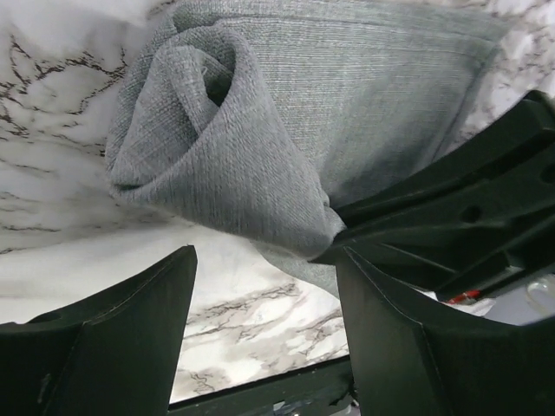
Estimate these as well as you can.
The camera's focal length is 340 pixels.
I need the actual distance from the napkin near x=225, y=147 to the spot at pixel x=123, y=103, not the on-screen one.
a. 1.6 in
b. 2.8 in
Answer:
a.
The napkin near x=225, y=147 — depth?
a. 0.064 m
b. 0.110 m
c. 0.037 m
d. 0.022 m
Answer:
b.
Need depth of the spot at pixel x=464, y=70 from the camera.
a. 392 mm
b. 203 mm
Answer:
b.
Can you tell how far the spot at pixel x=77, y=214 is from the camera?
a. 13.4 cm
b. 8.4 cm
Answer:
a.
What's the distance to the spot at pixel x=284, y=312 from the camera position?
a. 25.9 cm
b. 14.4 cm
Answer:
a.
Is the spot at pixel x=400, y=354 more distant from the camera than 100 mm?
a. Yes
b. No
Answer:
b.
